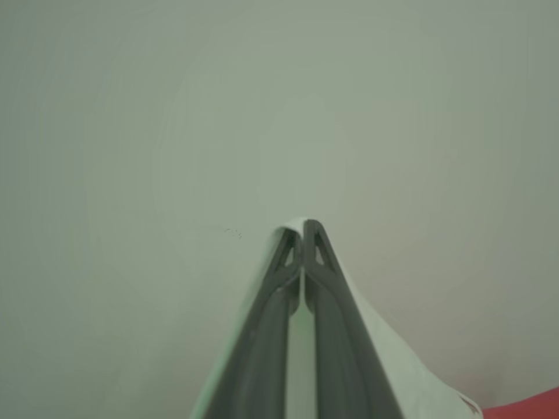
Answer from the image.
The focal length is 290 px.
How far is the spot at pixel (156, 176) away from the spot at pixel (298, 192) (cm)?
12.2

How far is the spot at pixel (169, 350) away from the spot at pixel (166, 45) (cm)?
25.5

How far is the spot at pixel (166, 213) away from the spot at pixel (10, 45) (cm)?
17.0

Give the depth of the spot at pixel (169, 350) relative to the camera. I need it in cm.
23.9

Depth estimate for the spot at pixel (166, 213), please. I need it in cm.
24.0

Guess how far the spot at pixel (298, 192) is from the lens. I need it in cm.
26.5

